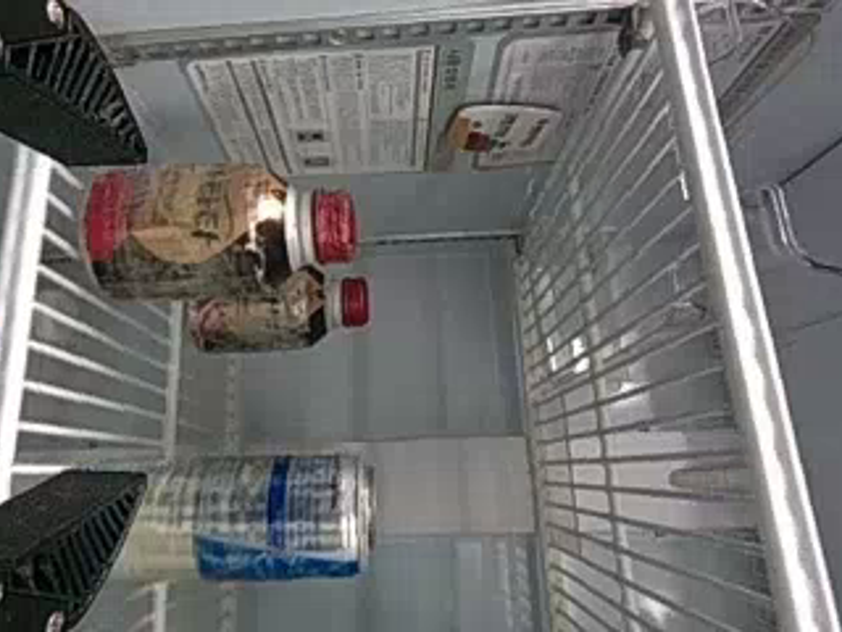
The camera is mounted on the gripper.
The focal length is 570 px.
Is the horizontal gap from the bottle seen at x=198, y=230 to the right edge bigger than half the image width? yes
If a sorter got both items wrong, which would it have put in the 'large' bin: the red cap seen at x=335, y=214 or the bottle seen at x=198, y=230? the red cap
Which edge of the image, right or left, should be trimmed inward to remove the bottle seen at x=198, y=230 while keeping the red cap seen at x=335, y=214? left
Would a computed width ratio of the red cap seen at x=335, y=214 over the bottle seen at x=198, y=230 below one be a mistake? no
